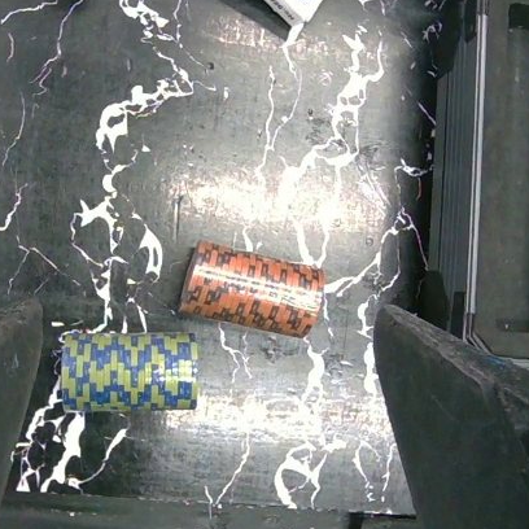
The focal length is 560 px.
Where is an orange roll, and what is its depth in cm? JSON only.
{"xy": [252, 289], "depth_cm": 28.0}
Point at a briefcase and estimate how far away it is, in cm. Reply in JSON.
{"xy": [470, 192], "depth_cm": 28.5}
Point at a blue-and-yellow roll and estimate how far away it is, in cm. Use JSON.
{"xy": [130, 372], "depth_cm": 27.0}
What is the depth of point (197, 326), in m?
0.315
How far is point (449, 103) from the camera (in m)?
0.314
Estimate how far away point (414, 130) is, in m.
0.337
